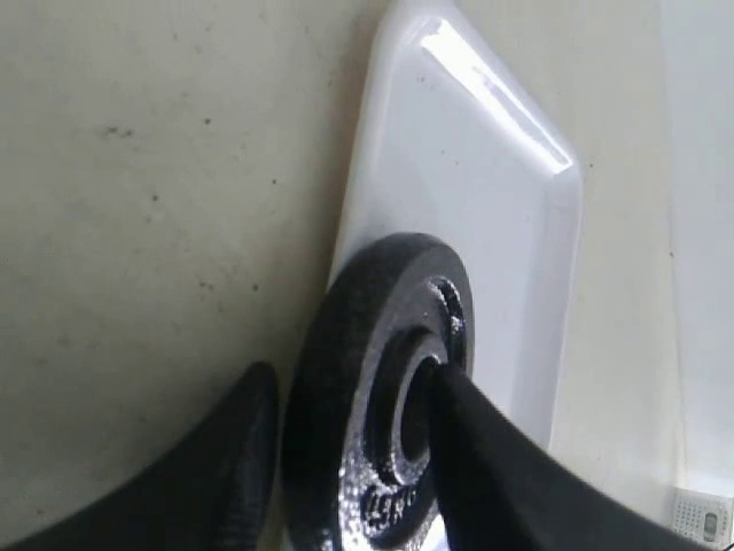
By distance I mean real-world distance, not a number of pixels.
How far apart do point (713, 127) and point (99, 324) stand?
0.628 meters

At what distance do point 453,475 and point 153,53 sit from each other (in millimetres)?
96

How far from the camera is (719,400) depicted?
919mm

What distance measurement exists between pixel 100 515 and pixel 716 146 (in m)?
0.664

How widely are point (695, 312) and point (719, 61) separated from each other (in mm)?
404

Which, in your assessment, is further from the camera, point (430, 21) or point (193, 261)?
point (430, 21)

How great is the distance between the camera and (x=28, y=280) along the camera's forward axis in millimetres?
91

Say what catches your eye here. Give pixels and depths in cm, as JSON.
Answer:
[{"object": "white glossy rectangular tray", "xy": [482, 194], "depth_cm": 22.8}, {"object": "black plate", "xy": [367, 448], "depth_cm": 13.2}]

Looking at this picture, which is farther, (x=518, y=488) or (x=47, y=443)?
(x=47, y=443)

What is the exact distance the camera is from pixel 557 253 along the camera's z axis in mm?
298

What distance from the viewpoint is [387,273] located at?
135mm

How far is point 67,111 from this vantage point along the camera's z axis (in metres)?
0.094

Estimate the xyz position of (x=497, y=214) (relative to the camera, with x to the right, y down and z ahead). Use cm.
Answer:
(5.7, -1.6, 24.2)

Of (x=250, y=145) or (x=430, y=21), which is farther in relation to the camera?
(x=430, y=21)

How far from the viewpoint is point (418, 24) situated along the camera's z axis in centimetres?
16.4

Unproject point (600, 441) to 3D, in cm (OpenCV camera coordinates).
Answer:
(18.3, 14.7, 44.2)

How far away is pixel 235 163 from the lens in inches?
4.90

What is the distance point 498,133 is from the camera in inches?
9.22
